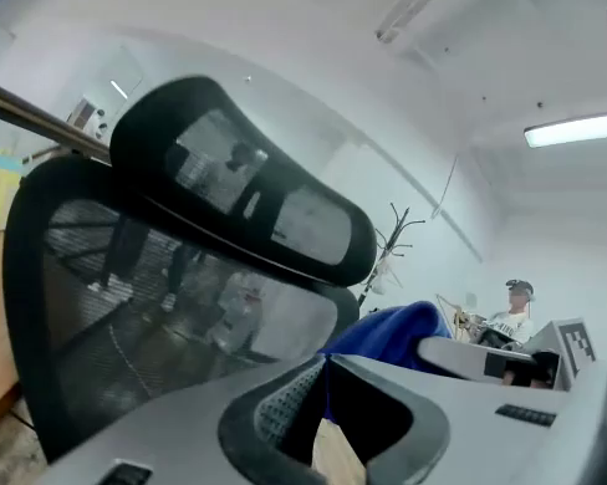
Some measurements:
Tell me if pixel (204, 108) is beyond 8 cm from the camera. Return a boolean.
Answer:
true
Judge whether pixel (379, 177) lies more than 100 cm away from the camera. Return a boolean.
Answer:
true
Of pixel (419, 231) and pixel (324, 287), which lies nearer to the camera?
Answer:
pixel (324, 287)
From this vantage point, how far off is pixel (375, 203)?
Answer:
around 158 cm
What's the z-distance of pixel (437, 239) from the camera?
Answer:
around 173 cm
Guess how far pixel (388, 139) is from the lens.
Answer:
around 153 cm
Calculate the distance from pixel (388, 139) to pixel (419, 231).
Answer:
around 94 cm
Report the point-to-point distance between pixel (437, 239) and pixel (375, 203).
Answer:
around 87 cm
